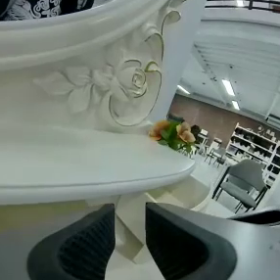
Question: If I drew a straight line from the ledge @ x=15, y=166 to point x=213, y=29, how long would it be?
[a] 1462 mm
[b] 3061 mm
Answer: b

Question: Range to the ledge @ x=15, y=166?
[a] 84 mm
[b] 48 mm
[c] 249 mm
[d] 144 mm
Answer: a

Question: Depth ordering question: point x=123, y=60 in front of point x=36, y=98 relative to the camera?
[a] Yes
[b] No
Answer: b

